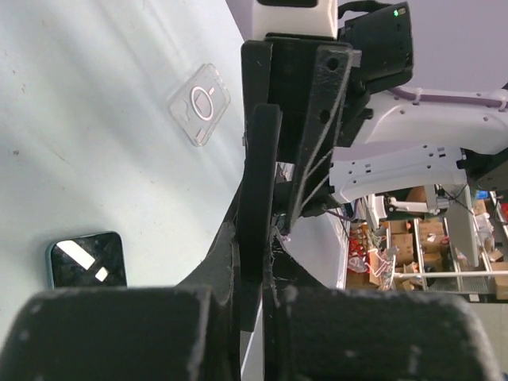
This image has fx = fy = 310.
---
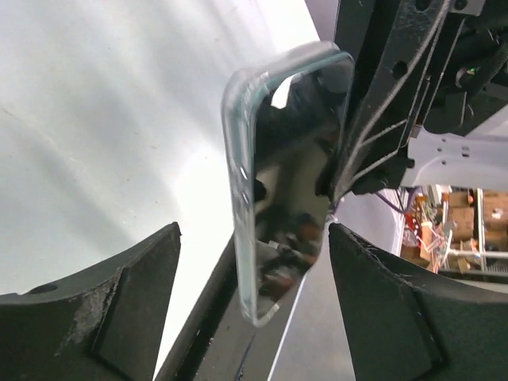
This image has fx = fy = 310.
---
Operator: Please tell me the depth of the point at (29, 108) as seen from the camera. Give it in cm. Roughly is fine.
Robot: 21
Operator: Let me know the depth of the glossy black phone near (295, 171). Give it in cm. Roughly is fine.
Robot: 15
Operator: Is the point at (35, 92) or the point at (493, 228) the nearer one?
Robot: point at (35, 92)
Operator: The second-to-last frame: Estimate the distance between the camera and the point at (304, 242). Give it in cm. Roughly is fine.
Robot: 78
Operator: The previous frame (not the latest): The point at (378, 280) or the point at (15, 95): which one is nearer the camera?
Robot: point at (15, 95)
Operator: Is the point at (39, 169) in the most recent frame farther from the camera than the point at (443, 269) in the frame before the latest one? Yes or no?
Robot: No.
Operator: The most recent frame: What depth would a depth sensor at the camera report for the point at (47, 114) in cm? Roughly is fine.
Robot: 22
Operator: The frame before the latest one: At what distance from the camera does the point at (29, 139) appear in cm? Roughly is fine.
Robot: 27
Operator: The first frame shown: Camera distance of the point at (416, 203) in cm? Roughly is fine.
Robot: 137
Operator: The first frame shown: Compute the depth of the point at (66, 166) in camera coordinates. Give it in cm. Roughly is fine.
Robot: 29
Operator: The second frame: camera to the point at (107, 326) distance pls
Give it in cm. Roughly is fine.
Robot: 8
